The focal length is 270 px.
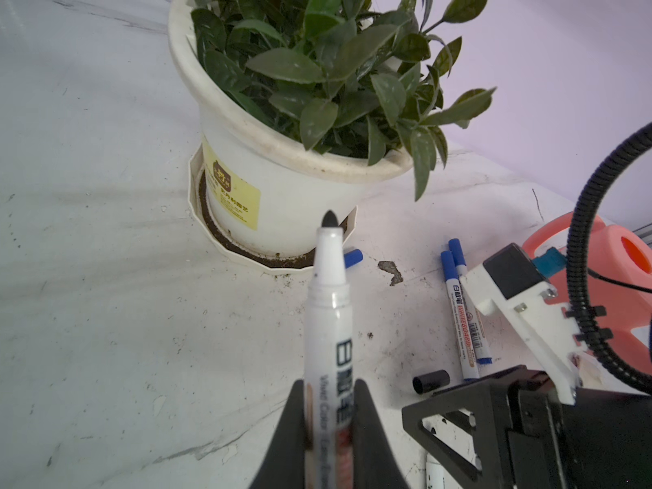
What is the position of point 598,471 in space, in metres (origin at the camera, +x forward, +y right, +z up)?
(0.136, 0.136, -0.106)

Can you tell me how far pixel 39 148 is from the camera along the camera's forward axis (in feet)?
0.74

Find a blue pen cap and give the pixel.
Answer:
(352, 257)

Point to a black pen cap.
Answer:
(430, 381)

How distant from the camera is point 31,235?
0.20 metres

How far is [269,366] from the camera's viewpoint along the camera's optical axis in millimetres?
217

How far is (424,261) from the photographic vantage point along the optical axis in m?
0.32

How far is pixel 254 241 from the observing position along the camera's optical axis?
0.23 meters

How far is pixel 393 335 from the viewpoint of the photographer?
267 millimetres

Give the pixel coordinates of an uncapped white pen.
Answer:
(329,305)

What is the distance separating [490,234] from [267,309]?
1.102ft

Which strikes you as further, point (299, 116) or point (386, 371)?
point (386, 371)

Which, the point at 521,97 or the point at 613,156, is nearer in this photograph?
the point at 613,156

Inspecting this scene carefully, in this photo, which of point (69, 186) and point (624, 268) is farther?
point (624, 268)

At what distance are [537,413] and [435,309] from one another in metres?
0.16

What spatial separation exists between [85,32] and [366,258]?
37.2cm

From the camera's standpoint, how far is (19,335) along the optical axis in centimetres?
17.5

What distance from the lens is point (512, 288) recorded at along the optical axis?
18.4 centimetres

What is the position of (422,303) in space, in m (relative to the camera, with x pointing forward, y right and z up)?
(0.296, 0.104, -0.059)

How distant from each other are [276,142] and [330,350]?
9.2 cm
